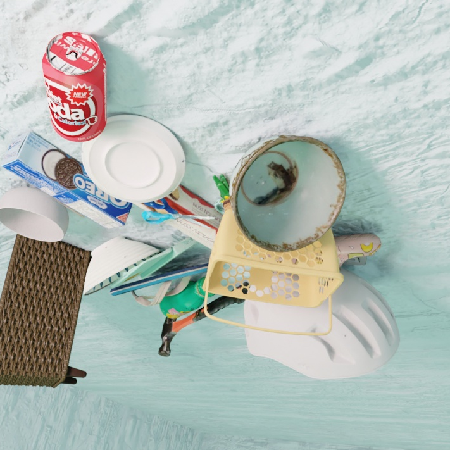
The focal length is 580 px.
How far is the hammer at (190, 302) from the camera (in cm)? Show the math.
Edges: (159, 355), (238, 298)
Physical size across the view ≈ 22.8 cm
Size in the image = √((238 - 159)² + (355 - 298)²) = 97 px
Depth = focal length · physical size / size in the image = 580 · 22.8 / 97 = 136.3 cm
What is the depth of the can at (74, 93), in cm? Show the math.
Edges: (73, 31), (75, 141)
Physical size across the view ≈ 13.9 cm
Size in the image = √((75 - 73)² + (141 - 31)²) = 110 px
Depth = focal length · physical size / size in the image = 580 · 13.9 / 110 = 73.3 cm
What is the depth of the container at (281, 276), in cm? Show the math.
Edges: (211, 250), (341, 283)
Physical size across the view ≈ 19.6 cm
Size in the image = √((341 - 211)² + (283 - 250)²) = 134 px
Depth = focal length · physical size / size in the image = 580 · 19.6 / 134 = 84.8 cm
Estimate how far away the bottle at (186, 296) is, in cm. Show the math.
Edges: (160, 310), (204, 291)
Physical size across the view ≈ 11.0 cm
Size in the image = √((204 - 160)² + (310 - 291)²) = 48 px
Depth = focal length · physical size / size in the image = 580 · 11.0 / 48 = 132.9 cm
